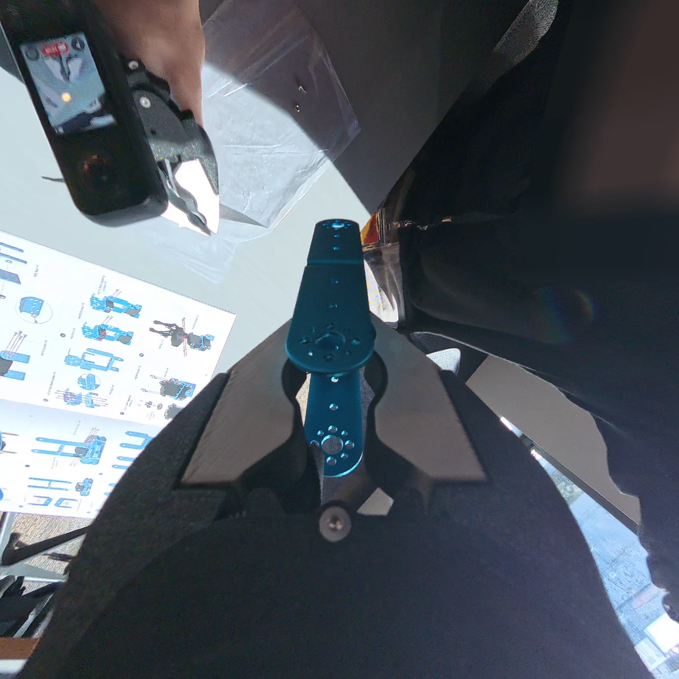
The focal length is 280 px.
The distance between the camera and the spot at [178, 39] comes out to 0.19 meters.
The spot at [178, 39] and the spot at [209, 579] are 0.29 meters apart.
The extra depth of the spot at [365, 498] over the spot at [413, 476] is 1.69 meters.
